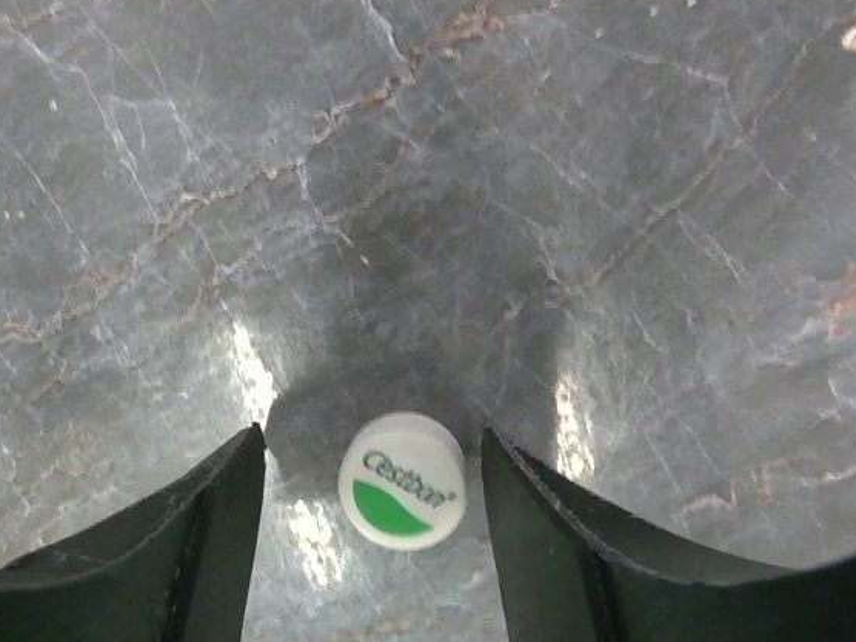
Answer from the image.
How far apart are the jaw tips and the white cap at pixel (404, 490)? 13 mm away.
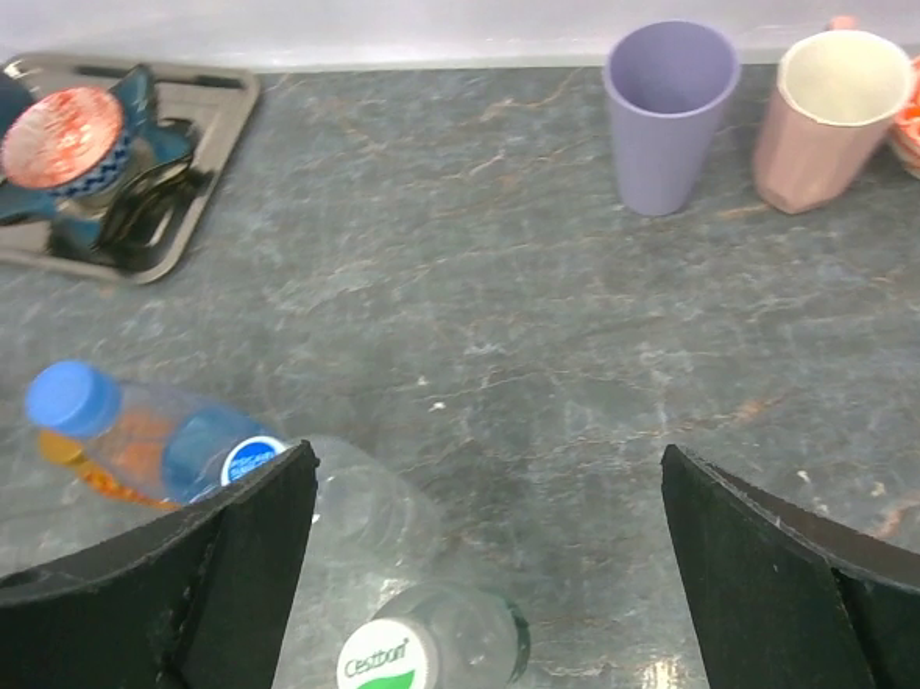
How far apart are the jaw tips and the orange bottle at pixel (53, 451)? 361 mm away.
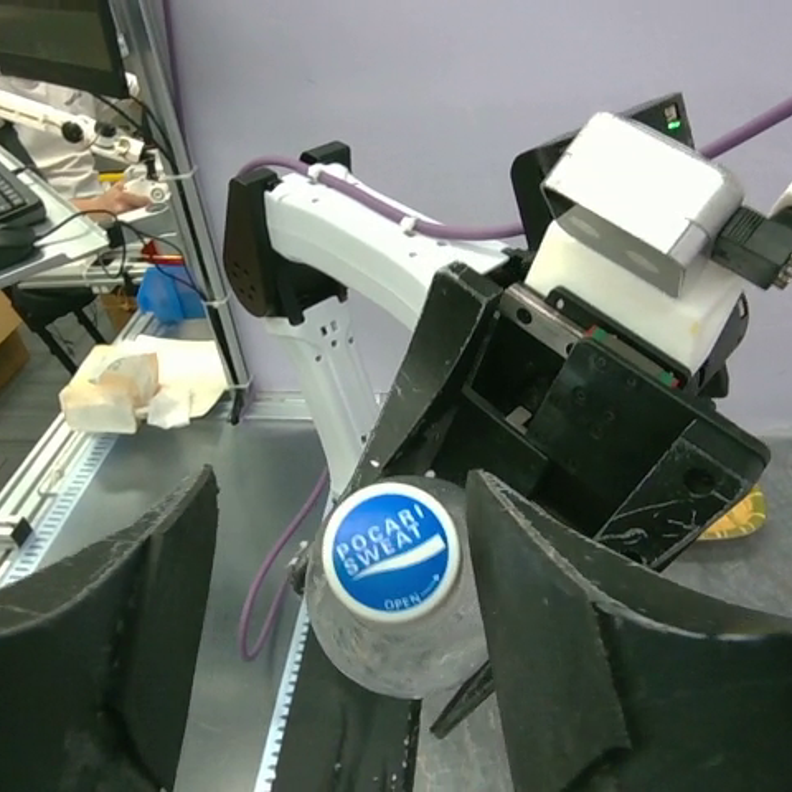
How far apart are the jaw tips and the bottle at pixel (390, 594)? 29 mm away.
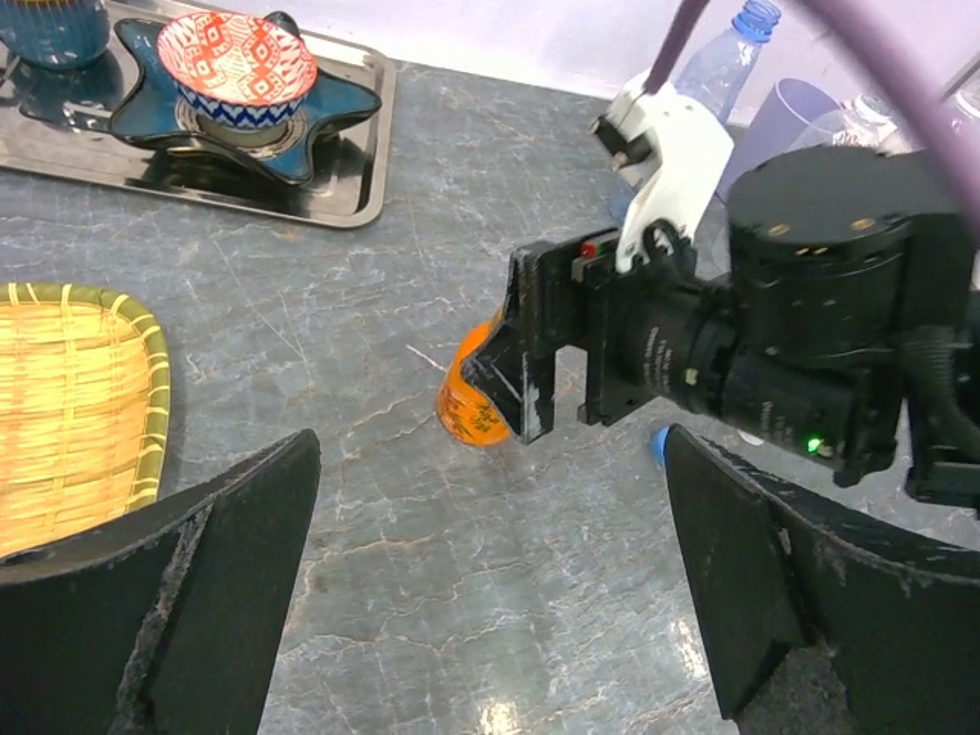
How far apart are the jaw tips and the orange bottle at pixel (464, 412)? 256 mm away.
